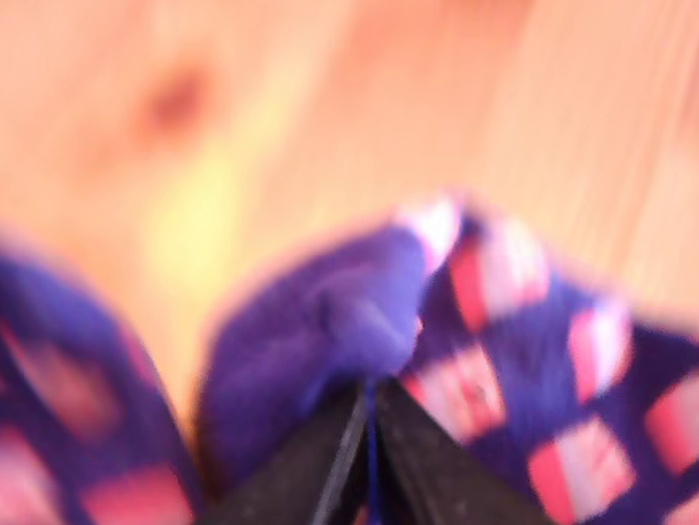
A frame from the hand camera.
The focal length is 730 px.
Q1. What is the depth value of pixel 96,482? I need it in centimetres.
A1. about 14.7 centimeters

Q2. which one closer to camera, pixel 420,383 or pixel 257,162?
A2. pixel 420,383

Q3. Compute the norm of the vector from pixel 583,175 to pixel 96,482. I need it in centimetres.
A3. about 13.4 centimeters

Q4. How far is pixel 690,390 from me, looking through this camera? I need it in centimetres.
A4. about 16.5 centimeters

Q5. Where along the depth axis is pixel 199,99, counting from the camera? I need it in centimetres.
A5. about 18.5 centimeters

